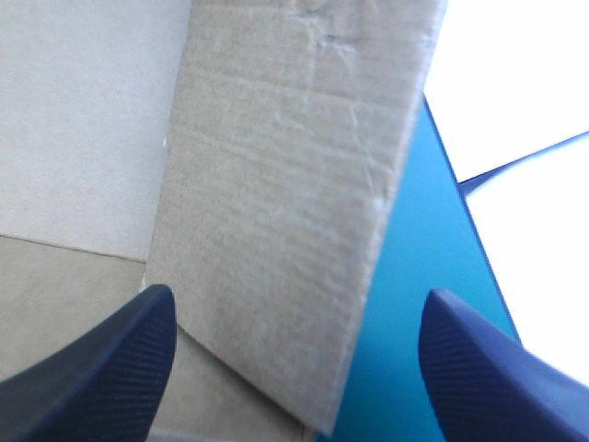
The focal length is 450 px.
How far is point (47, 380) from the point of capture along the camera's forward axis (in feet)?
0.245

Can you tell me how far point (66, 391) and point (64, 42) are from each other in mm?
191

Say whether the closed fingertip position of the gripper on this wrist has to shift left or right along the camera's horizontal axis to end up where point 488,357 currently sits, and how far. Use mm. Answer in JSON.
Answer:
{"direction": "right", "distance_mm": 35}

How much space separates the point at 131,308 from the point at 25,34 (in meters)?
0.175

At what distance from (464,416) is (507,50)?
21.1 centimetres

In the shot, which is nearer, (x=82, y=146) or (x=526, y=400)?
(x=526, y=400)

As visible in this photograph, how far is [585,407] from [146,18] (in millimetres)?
218

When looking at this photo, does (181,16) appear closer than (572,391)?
No

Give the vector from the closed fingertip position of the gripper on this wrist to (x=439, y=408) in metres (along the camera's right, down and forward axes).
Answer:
(0.033, 0.017, -0.014)

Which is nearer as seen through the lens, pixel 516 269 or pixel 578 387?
pixel 578 387

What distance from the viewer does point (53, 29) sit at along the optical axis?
214 millimetres

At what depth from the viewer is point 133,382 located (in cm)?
9.5

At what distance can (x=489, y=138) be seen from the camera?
0.817ft

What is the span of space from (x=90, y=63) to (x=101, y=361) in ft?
0.574

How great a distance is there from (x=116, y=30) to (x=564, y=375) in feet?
0.714

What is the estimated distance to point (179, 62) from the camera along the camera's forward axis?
0.710ft

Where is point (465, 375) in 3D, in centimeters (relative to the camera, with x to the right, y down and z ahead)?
(3.6, 3.6, 9.5)

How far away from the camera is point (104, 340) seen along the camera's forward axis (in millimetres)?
89

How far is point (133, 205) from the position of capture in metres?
0.224

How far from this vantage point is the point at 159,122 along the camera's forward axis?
22.0 centimetres

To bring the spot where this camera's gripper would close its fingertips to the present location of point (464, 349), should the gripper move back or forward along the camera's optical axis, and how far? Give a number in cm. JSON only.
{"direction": "back", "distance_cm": 2.7}

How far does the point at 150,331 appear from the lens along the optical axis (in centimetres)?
10.3

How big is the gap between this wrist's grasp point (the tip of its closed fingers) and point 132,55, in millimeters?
158

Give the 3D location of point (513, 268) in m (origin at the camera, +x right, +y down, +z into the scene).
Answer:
(0.122, 0.038, 0.255)

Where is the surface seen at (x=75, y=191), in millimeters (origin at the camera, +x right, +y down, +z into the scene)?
(-105, -4, 222)
